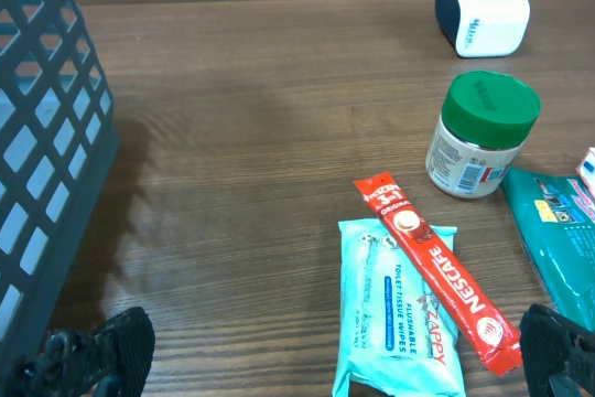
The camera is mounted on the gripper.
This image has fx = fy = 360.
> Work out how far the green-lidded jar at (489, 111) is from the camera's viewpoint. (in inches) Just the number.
9.7
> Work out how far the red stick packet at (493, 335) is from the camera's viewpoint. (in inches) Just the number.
7.8
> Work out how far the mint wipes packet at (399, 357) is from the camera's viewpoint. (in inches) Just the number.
7.4
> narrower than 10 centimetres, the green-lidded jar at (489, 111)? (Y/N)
Y.
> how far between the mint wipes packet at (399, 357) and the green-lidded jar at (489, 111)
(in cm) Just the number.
17.2
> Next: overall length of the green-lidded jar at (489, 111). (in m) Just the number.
0.099
